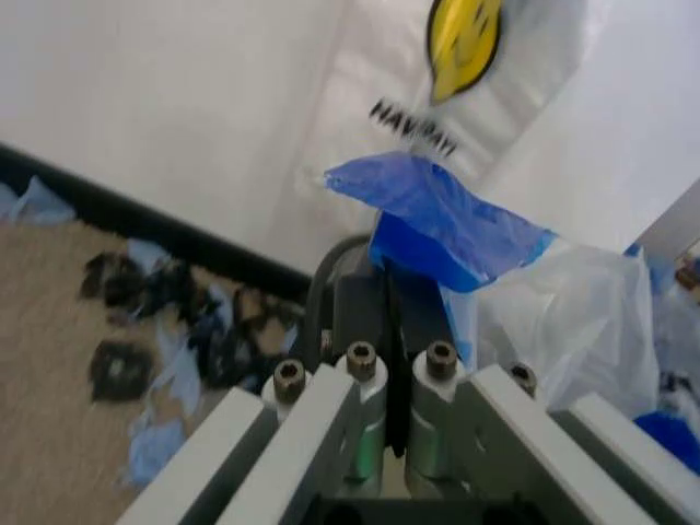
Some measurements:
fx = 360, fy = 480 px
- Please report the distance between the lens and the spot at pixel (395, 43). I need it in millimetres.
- about 339 millimeters
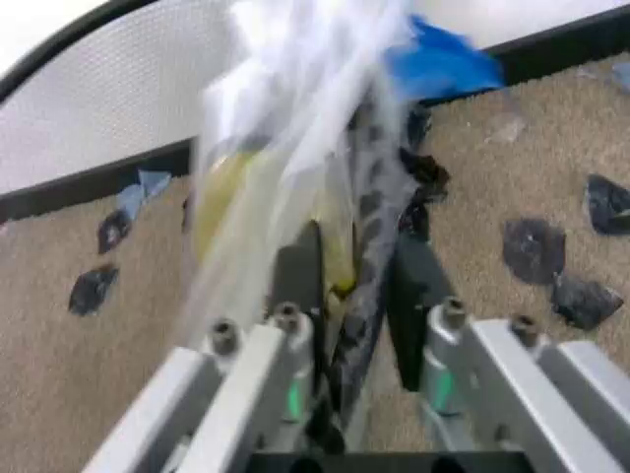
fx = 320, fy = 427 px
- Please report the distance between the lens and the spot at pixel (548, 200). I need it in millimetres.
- about 362 millimeters
